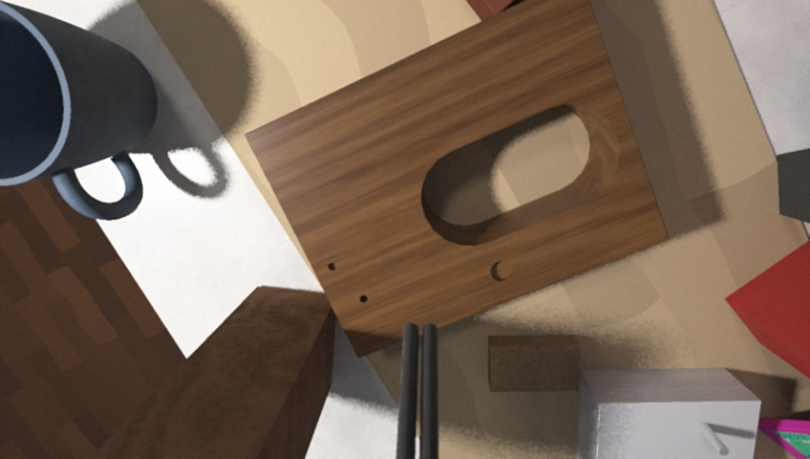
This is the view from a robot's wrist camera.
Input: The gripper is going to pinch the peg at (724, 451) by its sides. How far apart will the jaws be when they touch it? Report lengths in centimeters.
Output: 0.5 centimeters
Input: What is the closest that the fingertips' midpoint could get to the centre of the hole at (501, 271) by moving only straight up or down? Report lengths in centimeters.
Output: 5.3 centimeters
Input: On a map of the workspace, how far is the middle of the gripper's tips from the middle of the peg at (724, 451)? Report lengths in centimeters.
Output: 21.2 centimeters
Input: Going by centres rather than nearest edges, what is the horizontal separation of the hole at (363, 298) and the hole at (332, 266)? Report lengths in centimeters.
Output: 2.5 centimeters
